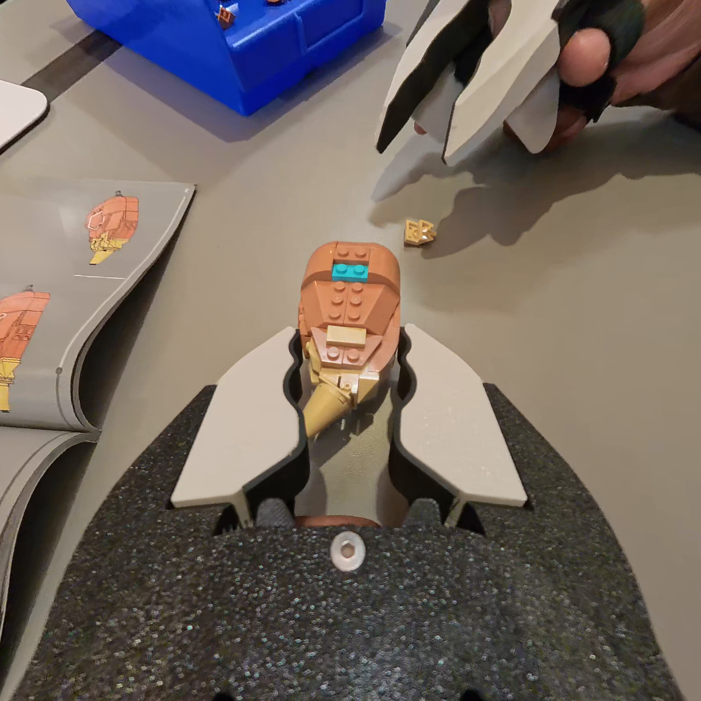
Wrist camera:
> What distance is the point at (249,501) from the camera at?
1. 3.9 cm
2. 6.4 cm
2. 6.4 cm
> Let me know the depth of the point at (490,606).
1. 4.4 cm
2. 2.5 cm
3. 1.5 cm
1. 4.4 cm
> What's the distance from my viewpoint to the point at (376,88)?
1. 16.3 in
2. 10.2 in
2. 10.2 in
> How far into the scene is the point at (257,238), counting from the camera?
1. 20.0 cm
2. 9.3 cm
1. 20.0 cm
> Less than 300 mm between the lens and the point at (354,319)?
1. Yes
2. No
1. Yes
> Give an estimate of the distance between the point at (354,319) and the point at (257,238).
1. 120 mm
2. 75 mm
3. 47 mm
1. 120 mm
